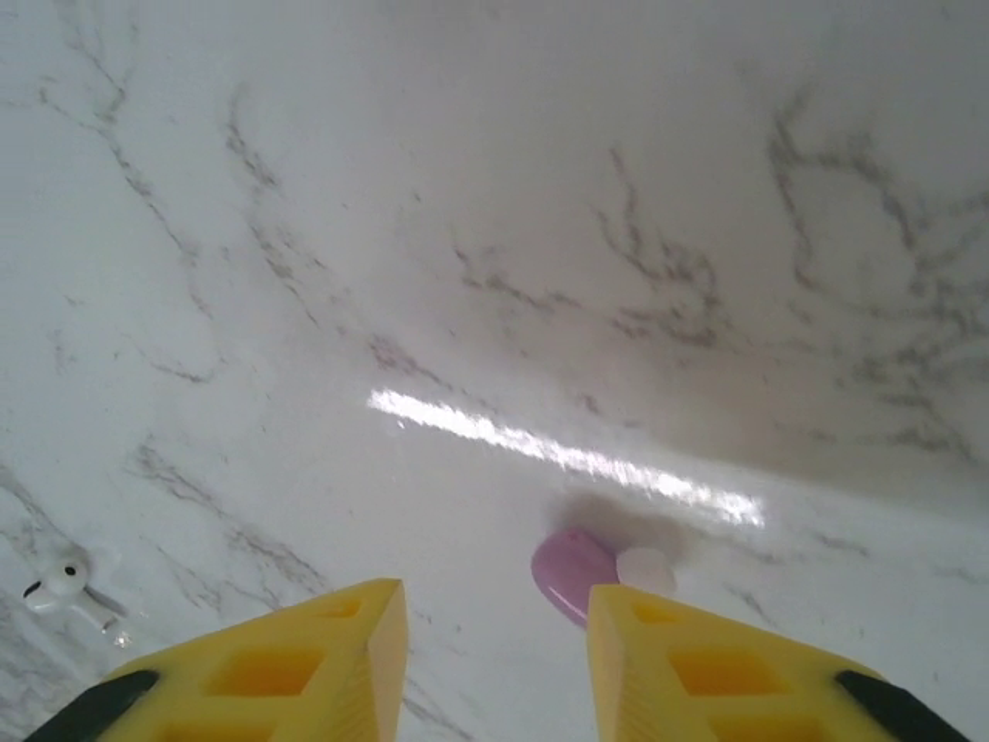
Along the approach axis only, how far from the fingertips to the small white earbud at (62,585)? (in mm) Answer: Still 86 mm.
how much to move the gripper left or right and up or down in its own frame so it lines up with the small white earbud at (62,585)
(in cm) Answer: Move the gripper 15.3 cm left and 8.6 cm down.
